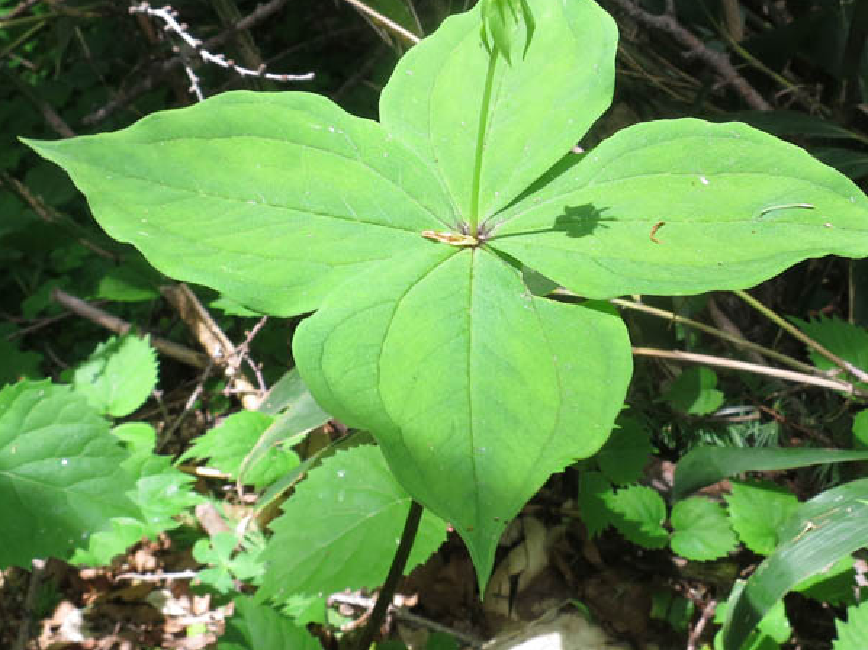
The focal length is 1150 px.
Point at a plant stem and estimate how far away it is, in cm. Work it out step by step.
Position in the image: (481, 142)
Endpoints: (471, 234), (492, 47)
Apparent size = sqrt((492 - 471)**2 + (234 - 47)**2) = 188 px
True size ~ 3.6 cm
Depth = focal length * true size / apparent size = 1150 * 3.6 / 188 = 22.0 cm
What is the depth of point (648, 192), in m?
0.222
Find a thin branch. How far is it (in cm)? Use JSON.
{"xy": [669, 29], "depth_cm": 35.2}
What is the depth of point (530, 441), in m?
0.198
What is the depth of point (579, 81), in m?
0.232
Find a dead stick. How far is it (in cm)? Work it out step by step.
Position in the image: (128, 328)
Endpoints: (51, 293), (211, 364)
Apparent size = sqrt((211 - 51)**2 + (364 - 293)**2) = 175 px
True size ~ 5.6 cm
Depth = focal length * true size / apparent size = 1150 * 5.6 / 175 = 36.8 cm
